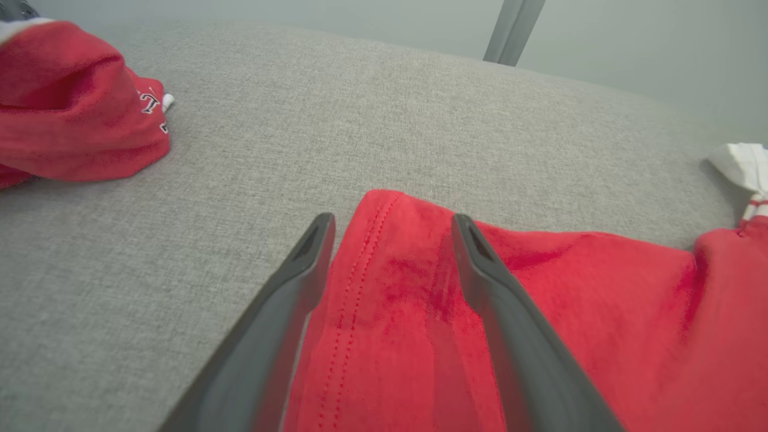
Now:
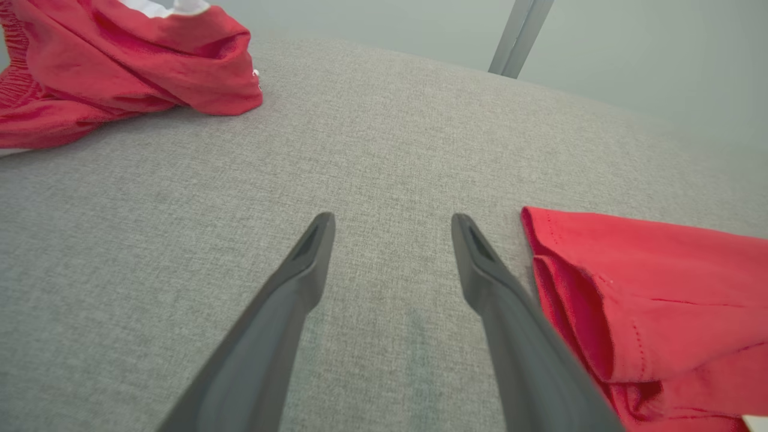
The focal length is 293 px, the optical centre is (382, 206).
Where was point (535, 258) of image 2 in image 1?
hidden
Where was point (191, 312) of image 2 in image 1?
out of view
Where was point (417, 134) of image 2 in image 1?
[395, 185]
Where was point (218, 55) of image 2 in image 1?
[69, 102]
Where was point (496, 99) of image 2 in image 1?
[504, 109]
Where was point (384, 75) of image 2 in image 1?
[353, 84]
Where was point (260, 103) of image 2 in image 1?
[166, 152]
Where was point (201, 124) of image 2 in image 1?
[73, 199]
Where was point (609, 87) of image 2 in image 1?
[625, 64]
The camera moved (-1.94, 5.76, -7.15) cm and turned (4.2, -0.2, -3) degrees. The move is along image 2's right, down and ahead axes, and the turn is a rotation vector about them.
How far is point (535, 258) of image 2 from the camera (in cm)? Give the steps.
In image 1: hidden, so can't triangulate
Depth ≈ 16.4 cm
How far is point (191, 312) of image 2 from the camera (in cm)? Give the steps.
In image 1: out of view, so can't triangulate
Depth ≈ 12.9 cm
